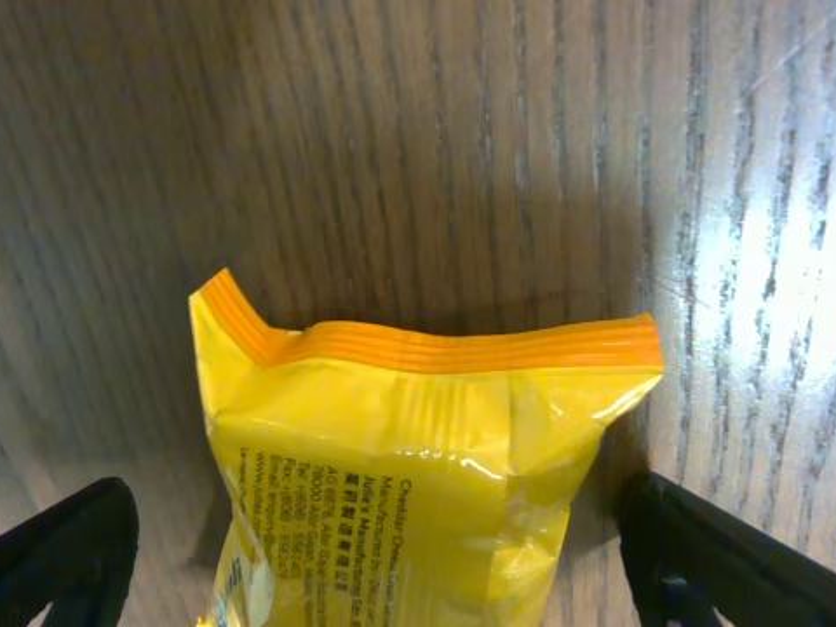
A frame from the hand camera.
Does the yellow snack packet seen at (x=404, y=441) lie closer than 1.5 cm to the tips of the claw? No.
